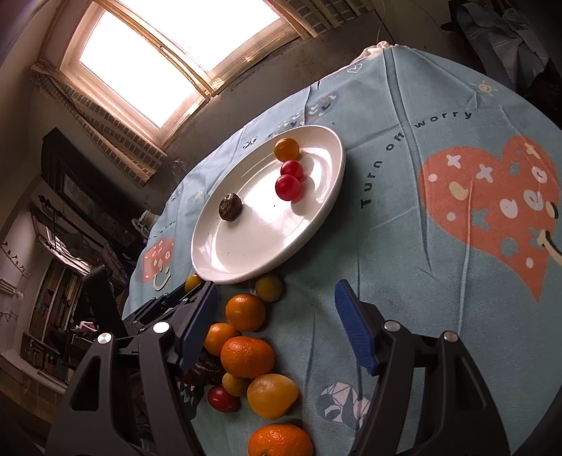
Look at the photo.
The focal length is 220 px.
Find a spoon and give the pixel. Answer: No spoon visible.
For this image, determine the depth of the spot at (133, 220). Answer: 117.6 cm.
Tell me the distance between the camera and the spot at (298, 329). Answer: 16.6 cm.
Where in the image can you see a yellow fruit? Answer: (272, 394)
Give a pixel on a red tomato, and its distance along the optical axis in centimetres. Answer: (222, 398), 14.5 cm
